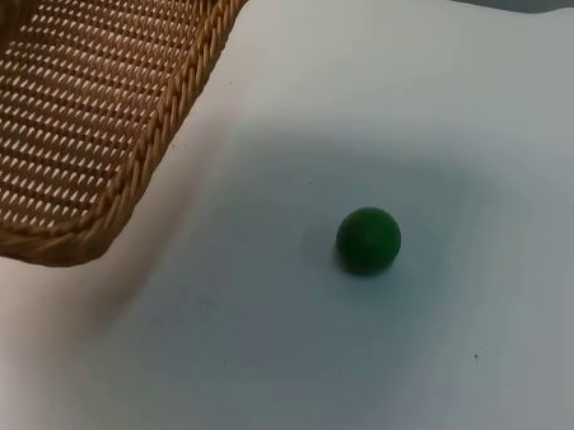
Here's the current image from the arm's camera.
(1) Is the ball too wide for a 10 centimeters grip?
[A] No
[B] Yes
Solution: A
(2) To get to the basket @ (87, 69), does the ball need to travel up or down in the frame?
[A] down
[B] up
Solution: B
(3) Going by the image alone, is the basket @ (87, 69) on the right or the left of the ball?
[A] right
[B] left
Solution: B
